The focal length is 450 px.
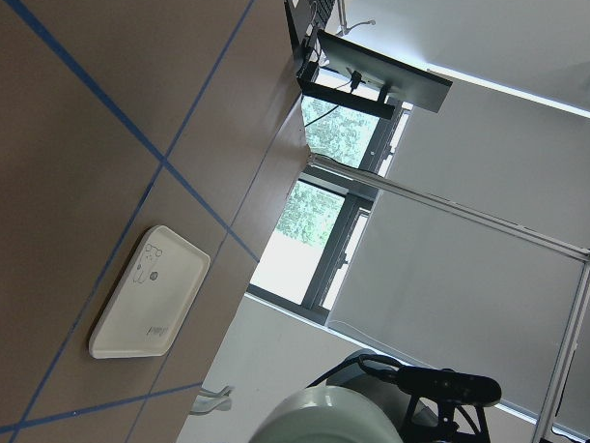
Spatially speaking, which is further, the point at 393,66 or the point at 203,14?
the point at 393,66

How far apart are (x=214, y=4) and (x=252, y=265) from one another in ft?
2.77

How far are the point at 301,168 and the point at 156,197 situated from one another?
845mm

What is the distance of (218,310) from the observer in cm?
120.4

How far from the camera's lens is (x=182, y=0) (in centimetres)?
55.8

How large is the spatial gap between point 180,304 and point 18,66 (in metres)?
0.62

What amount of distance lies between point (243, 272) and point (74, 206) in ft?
2.61

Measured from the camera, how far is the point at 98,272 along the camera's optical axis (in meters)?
0.61

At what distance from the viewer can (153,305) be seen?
0.81m

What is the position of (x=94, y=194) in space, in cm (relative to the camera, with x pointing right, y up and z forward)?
(-24.4, 3.2, 54.3)

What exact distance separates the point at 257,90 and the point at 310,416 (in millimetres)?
734

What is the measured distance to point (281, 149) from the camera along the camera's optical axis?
1.19 meters

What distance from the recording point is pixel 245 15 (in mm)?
727

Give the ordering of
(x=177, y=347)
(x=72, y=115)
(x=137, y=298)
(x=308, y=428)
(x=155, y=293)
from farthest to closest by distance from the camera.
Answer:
1. (x=177, y=347)
2. (x=155, y=293)
3. (x=137, y=298)
4. (x=72, y=115)
5. (x=308, y=428)

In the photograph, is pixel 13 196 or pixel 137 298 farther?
pixel 137 298

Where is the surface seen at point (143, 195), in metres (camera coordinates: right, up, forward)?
(-0.220, 0.037, 0.648)

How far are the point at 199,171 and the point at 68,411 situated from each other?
42.8cm

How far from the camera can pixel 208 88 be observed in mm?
702

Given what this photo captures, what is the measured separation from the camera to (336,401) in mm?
263

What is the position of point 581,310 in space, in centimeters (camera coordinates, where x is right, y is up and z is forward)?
(83.2, -25.9, 130.6)

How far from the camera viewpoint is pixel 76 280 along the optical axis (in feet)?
1.89

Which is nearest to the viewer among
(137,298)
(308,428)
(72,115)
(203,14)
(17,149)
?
(308,428)

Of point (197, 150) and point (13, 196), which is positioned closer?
point (13, 196)
